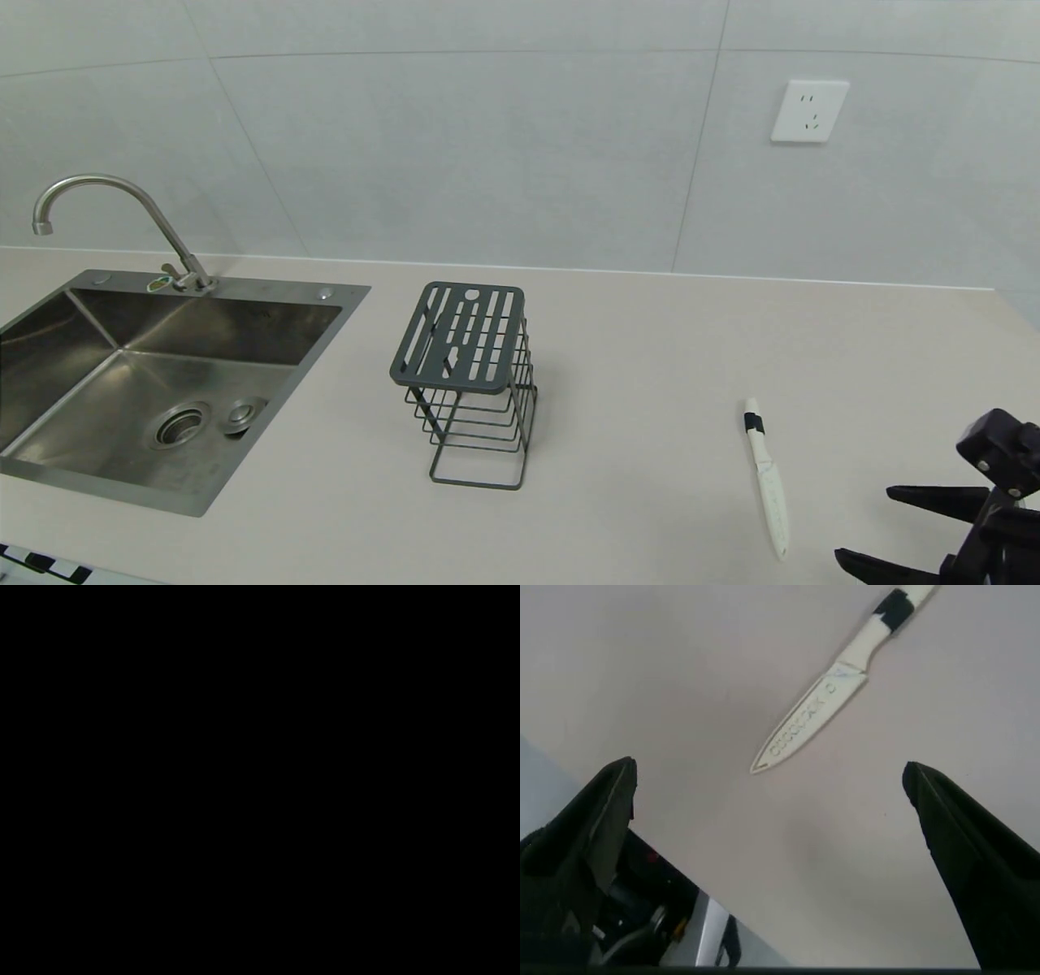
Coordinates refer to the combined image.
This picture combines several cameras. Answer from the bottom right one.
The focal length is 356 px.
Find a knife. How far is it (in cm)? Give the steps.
Pixel: (834, 687)
Opposite edges: (829, 668), (858, 691)
Size in pixels = √((858 − 829)² + (691 − 668)²) = 37 px
True size ≈ 3.1 cm
Distance = focal length × true size / size in pixels = 356 × 3.1 / 37 = 29.8 cm
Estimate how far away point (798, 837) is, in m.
0.28
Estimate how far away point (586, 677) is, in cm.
32.0
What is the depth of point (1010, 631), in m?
0.29
